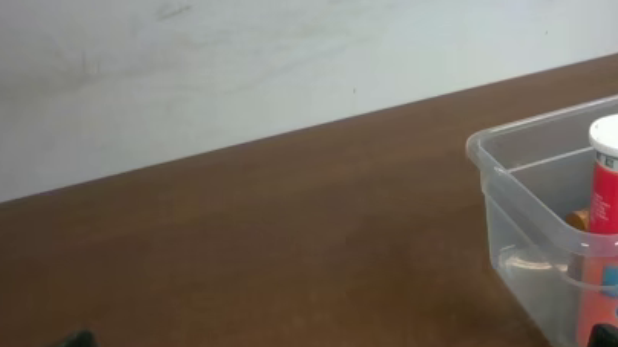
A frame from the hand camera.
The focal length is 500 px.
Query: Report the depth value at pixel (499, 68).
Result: 639 millimetres
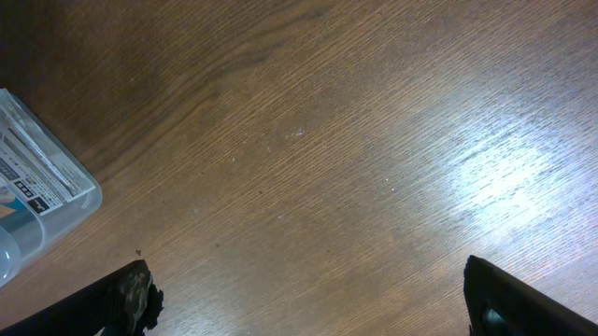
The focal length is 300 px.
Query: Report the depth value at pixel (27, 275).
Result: 276 millimetres
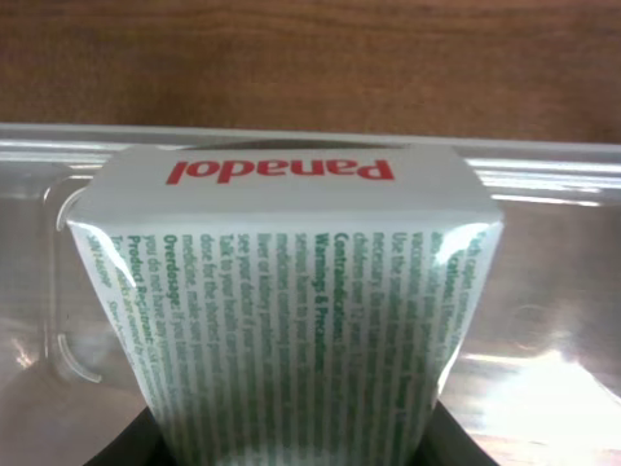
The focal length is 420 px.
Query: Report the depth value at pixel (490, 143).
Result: 189 millimetres
